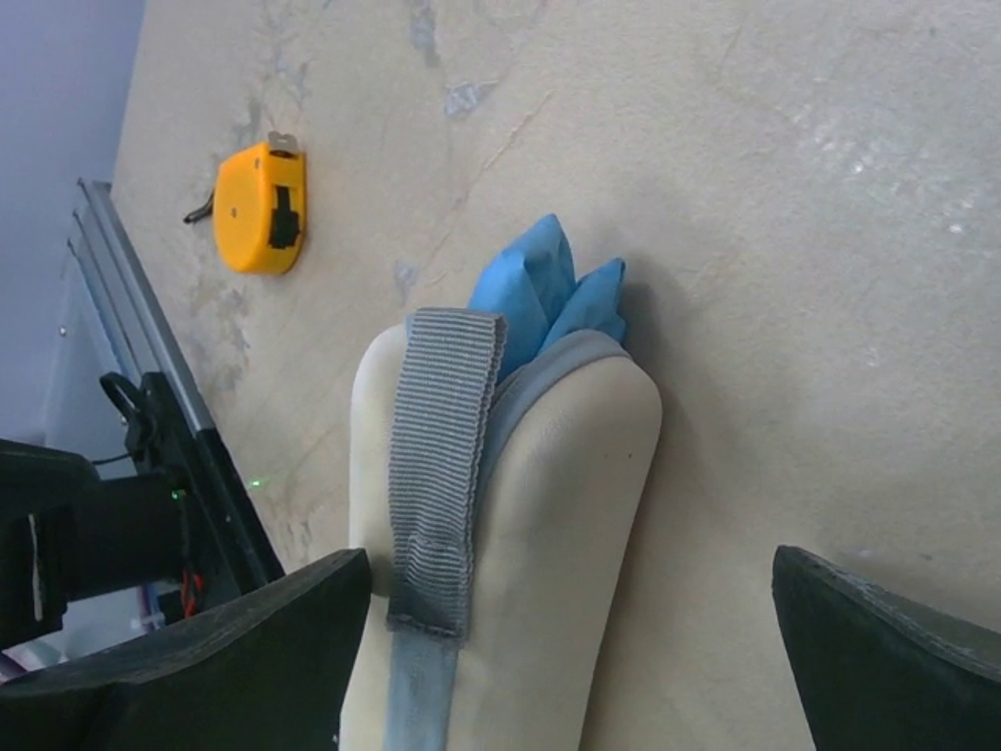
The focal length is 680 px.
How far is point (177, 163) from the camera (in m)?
0.414
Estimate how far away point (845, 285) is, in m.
0.155
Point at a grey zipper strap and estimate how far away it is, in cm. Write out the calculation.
Position in the image: (455, 337)
Edge pixels: (416, 630), (457, 311)
Apparent span = sqrt((457 - 416)^2 + (630 - 311)^2) = 322 px
Actual span ≈ 6.9 cm
Depth = focal length * actual span / apparent span = 680 * 6.9 / 322 = 14.6 cm
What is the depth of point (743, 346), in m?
0.172
